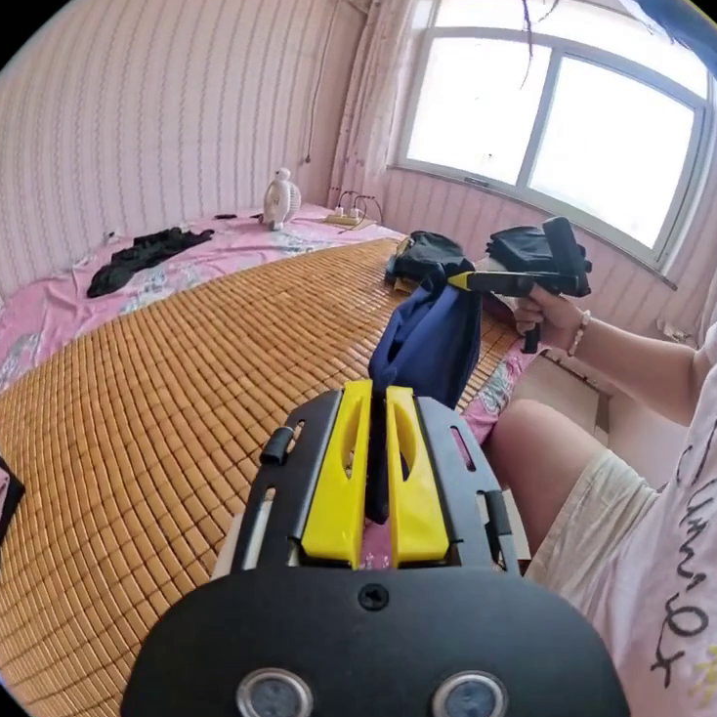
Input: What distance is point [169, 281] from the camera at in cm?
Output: 100 centimetres.
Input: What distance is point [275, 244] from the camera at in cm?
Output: 138 centimetres.
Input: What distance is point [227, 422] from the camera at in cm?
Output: 52 centimetres.
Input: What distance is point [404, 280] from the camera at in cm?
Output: 105 centimetres.
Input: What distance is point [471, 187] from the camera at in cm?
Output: 190 centimetres.
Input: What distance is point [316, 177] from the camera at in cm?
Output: 247 centimetres.
